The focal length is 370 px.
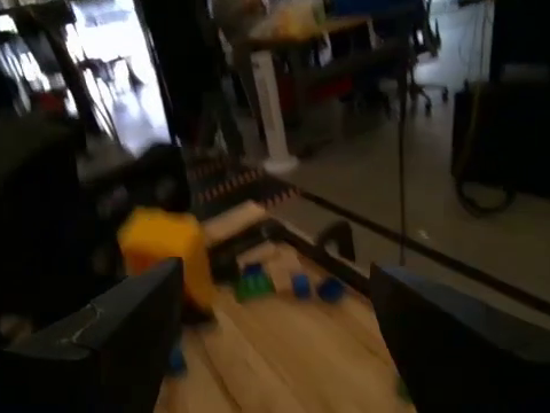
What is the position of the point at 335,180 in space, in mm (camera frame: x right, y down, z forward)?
(442, -192, 2836)

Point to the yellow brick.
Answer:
[169, 255]

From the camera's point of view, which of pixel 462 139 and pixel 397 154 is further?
pixel 397 154

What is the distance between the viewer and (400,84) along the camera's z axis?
3578 millimetres

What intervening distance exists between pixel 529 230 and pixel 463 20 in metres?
2.232

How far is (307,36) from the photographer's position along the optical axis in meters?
2.912

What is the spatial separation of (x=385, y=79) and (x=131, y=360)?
12.837ft

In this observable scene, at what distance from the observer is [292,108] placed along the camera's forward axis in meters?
3.306

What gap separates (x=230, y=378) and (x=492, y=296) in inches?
59.46

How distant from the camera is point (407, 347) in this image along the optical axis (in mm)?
89

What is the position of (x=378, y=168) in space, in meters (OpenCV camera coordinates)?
(0.774, -0.289, 2.885)

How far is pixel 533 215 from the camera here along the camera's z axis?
2.085 m

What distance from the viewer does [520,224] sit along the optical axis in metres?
2.034

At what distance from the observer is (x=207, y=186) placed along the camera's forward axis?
313.2 centimetres

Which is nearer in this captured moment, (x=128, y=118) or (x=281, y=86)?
(x=281, y=86)

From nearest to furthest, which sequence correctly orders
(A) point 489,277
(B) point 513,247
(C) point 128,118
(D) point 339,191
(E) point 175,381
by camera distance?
(E) point 175,381 < (A) point 489,277 < (B) point 513,247 < (D) point 339,191 < (C) point 128,118

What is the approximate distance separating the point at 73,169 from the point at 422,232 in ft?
6.950

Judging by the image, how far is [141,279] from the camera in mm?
85
